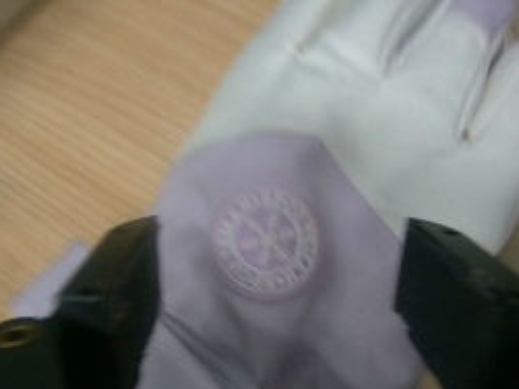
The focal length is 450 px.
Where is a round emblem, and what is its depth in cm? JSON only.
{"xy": [263, 234], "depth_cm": 9.7}
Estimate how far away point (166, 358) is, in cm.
9.2
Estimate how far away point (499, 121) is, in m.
0.116
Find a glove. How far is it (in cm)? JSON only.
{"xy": [435, 131], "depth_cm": 11.6}
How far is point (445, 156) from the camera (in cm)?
11.3
